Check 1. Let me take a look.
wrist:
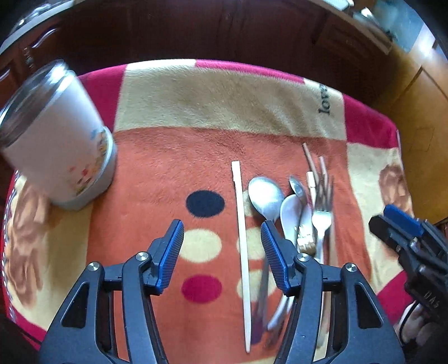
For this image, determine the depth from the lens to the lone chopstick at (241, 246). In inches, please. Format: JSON {"answer_in": 6.0}
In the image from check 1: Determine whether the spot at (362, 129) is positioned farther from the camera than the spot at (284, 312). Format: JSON {"answer": true}
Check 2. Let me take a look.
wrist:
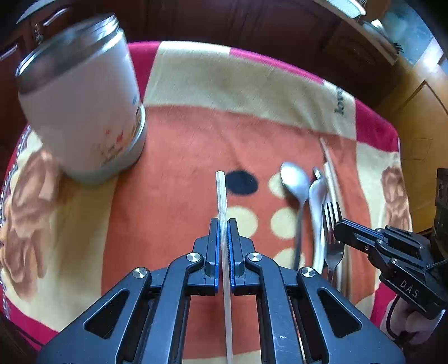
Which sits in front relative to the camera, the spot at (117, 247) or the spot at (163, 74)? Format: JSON {"answer": "spot at (117, 247)"}
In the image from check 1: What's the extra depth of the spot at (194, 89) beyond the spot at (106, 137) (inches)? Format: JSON {"answer_in": 1.7}
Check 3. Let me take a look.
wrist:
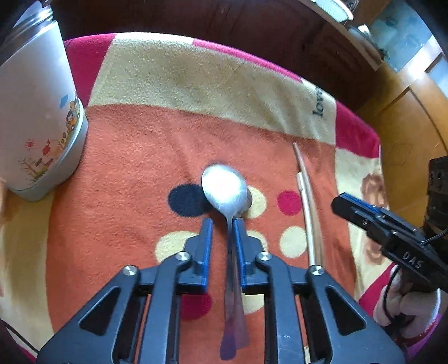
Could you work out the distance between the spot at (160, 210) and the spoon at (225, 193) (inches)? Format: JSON {"answer_in": 2.1}
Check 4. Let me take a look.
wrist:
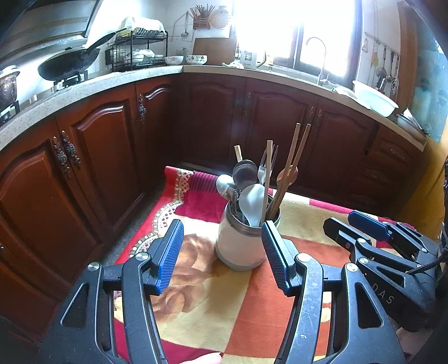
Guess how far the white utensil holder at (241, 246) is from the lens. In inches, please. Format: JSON {"answer_in": 9.8}
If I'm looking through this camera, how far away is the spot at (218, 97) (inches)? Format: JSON {"answer_in": 36.3}
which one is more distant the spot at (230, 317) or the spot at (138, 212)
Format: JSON {"answer": "spot at (138, 212)"}
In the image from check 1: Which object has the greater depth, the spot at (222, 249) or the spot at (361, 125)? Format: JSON {"answer": "spot at (361, 125)"}
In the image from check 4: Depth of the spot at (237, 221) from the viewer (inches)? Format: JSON {"answer_in": 9.2}
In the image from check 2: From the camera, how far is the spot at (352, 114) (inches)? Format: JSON {"answer_in": 8.9}
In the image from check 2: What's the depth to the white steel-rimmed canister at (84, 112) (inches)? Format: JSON {"answer_in": 3.0}
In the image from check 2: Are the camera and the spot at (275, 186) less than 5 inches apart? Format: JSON {"answer": false}
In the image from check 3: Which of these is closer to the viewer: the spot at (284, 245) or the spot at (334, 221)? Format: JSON {"answer": "spot at (284, 245)"}
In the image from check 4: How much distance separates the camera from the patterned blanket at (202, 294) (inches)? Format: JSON {"answer_in": 10.0}
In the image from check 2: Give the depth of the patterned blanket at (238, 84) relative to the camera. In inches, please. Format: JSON {"answer_in": 7.5}
